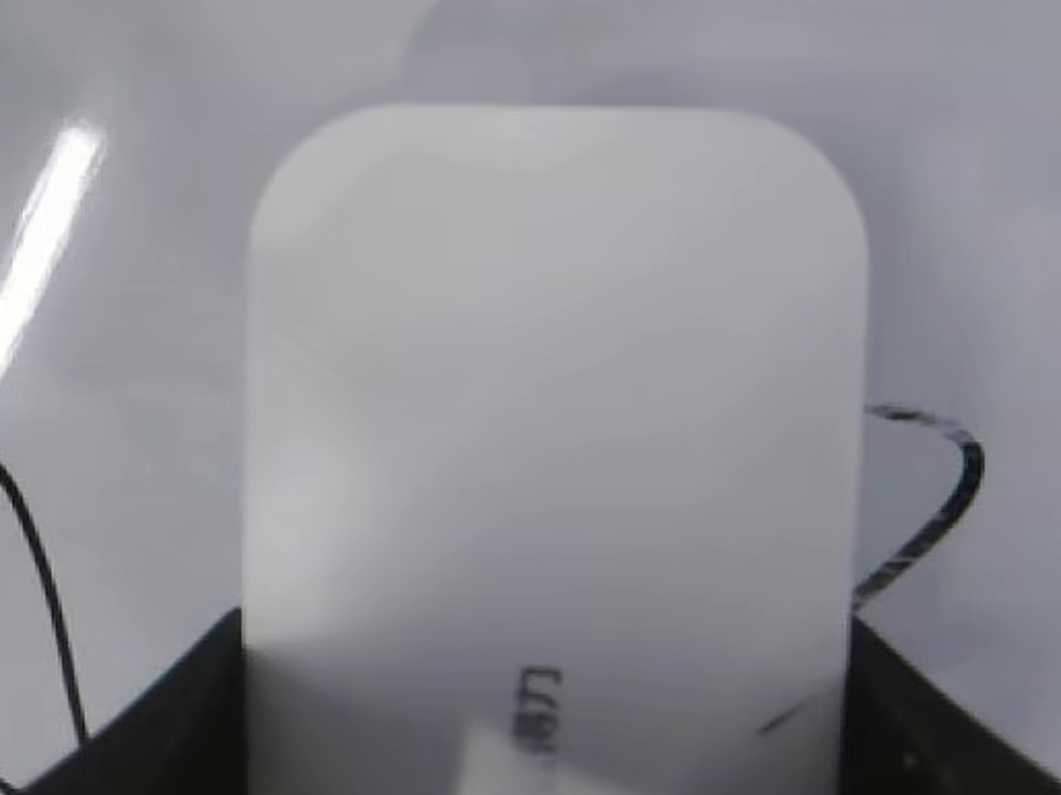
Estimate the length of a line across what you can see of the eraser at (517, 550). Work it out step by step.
True size: about 6.4 cm
Opposite edges: (244, 546), (852, 556)
Size in the image = sqrt((852 - 244)^2 + (556 - 546)^2) = 608 px
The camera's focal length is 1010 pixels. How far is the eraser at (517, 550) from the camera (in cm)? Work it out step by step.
Depth = focal length * true size / size in the image = 1010 * 6.4 / 608 = 10.6 cm
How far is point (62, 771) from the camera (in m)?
0.083
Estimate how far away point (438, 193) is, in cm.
10.3
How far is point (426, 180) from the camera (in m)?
0.103
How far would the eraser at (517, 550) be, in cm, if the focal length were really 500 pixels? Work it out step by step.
Depth = focal length * true size / size in the image = 500 * 6.4 / 608 = 5.3 cm
